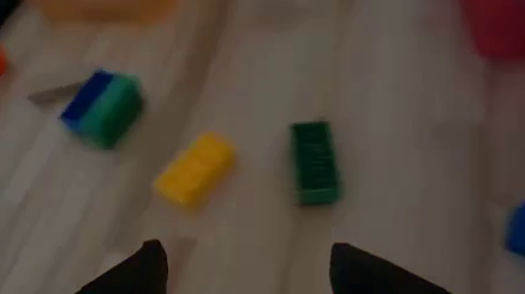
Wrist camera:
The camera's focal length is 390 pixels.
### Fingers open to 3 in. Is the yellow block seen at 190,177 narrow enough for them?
yes

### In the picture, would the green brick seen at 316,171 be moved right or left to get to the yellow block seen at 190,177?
left

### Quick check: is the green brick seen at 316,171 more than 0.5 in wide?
yes

